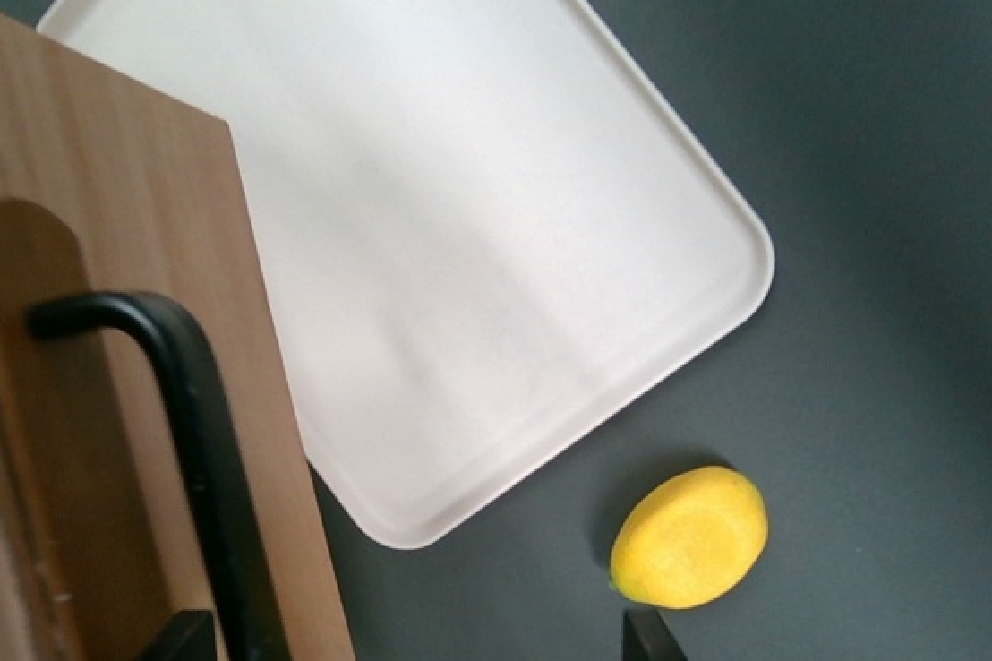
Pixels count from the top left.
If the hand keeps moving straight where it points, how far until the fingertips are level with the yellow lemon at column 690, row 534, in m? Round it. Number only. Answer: 0.17
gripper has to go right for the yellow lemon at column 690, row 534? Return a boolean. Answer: true
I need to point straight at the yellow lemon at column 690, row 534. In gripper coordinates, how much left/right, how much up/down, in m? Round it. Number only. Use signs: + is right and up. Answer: 0.12, -0.04
